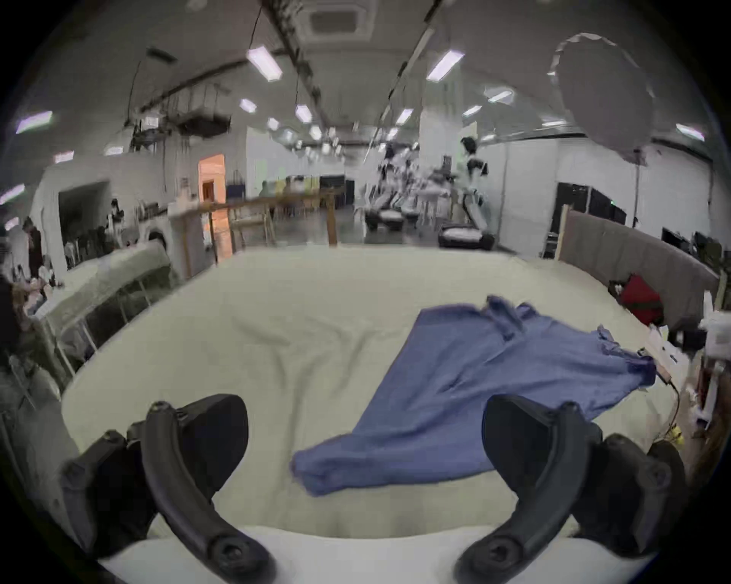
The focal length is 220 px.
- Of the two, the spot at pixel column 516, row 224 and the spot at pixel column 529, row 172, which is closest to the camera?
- the spot at pixel column 529, row 172
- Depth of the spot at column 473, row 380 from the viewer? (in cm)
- 34.6 centimeters
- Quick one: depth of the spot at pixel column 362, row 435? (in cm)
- 26.5 centimeters
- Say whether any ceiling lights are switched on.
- Yes, several ceiling lights are glowing.
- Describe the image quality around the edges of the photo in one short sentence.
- The wide-angle view is distorted and fades to black at the corners.
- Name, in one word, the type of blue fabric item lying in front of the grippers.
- Shirt
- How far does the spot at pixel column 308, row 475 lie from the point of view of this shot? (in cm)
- 20.8 centimeters
